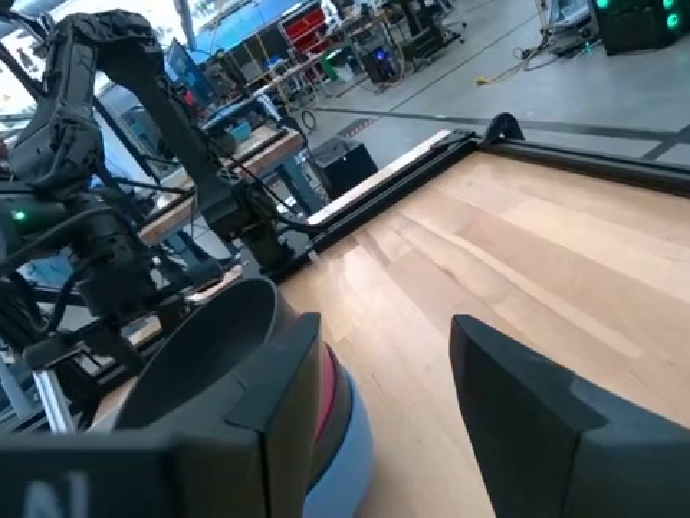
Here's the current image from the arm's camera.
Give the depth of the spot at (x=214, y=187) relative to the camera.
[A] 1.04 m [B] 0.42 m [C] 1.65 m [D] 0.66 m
D
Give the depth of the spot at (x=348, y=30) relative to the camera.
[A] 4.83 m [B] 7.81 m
A
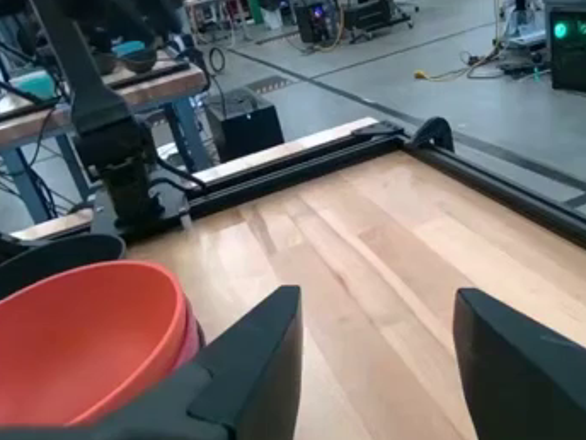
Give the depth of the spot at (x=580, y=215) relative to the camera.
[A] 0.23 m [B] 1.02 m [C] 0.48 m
C
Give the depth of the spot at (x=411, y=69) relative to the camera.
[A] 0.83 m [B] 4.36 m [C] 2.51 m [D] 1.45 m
B
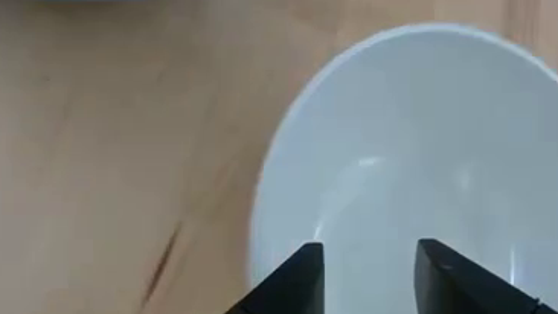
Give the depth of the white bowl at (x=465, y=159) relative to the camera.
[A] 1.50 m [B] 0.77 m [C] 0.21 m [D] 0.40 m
C
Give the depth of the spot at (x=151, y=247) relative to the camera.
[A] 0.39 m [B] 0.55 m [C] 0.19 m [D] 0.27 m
C
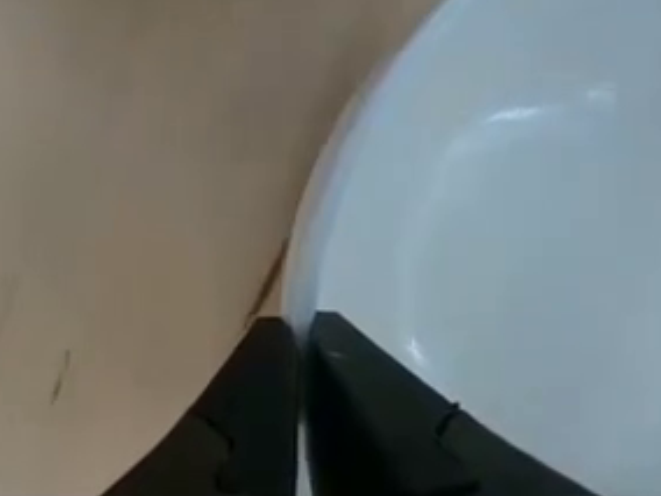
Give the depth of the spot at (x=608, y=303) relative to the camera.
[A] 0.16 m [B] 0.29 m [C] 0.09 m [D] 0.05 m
A
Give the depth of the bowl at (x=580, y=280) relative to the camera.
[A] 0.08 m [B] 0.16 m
B
